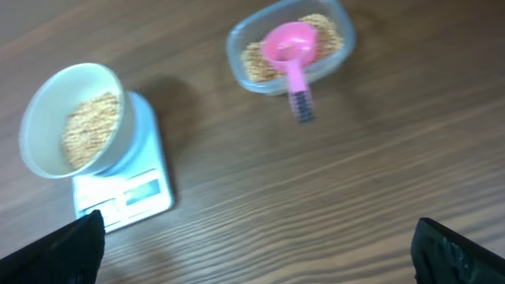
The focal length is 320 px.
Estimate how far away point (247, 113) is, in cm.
48.3
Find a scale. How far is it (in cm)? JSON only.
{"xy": [127, 190], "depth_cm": 47.2}
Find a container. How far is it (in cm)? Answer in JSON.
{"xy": [309, 2], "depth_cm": 44.0}
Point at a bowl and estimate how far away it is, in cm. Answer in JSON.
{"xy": [81, 82], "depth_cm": 48.9}
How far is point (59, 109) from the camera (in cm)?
49.5
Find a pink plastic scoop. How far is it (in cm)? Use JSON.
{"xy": [289, 45], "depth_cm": 45.3}
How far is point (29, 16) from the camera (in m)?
0.666
